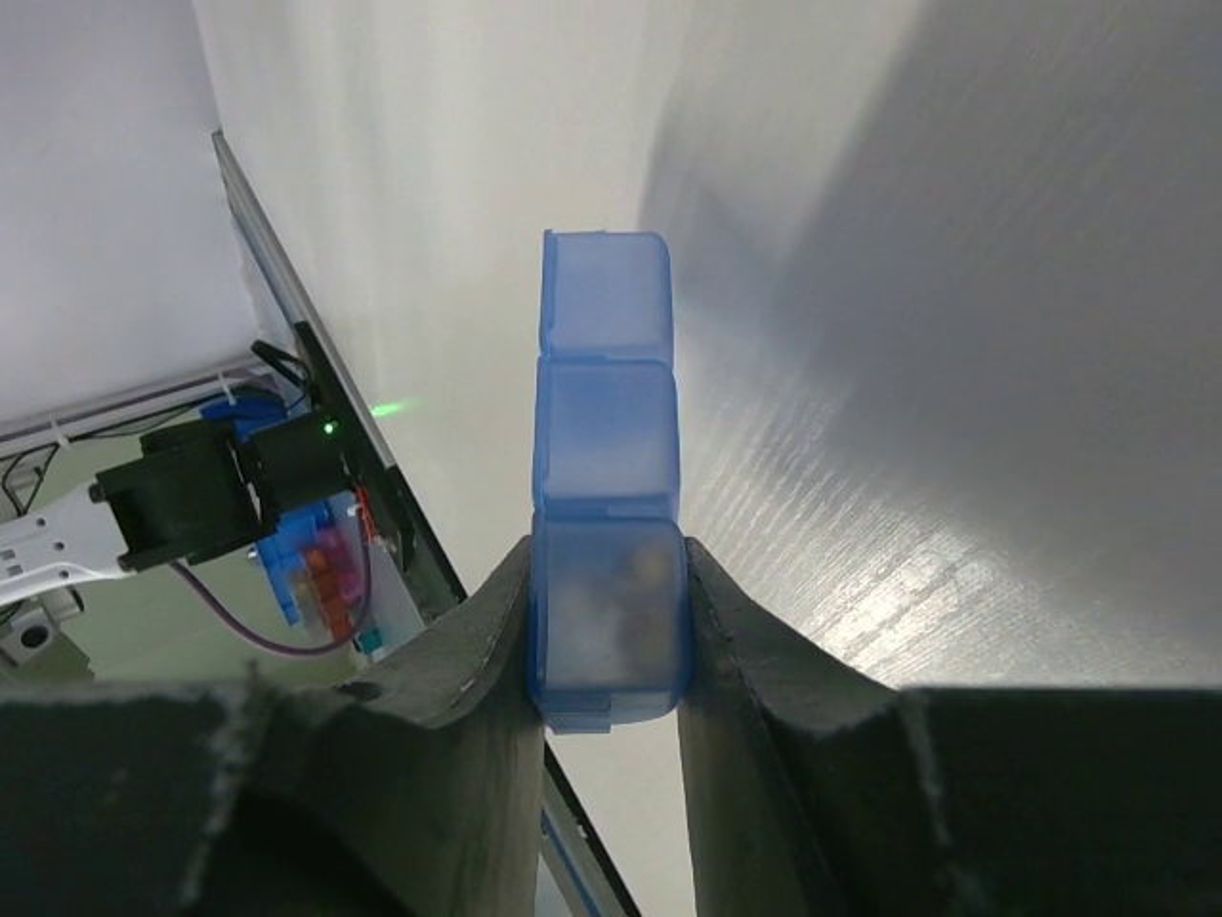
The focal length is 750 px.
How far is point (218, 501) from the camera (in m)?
0.47
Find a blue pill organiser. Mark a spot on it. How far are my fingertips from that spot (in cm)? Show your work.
Where the fingertips would meet: at (613, 547), depth ~ 14.9 cm
Blue pill organiser: at (608, 568), depth ~ 10.7 cm
Ahead = object depth - fingertip depth = 10.7 - 14.9 = -4.2 cm
Right of the fingertips ~ 0.0 cm
Down from the fingertips ~ -0.2 cm
Total distance = sqrt(ahead**2 + right**2 + down**2) = sqrt((-4.2)**2 + 0.0**2 + (-0.2)**2) = 4.2 cm
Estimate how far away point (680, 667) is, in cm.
10.3
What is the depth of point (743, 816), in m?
0.06
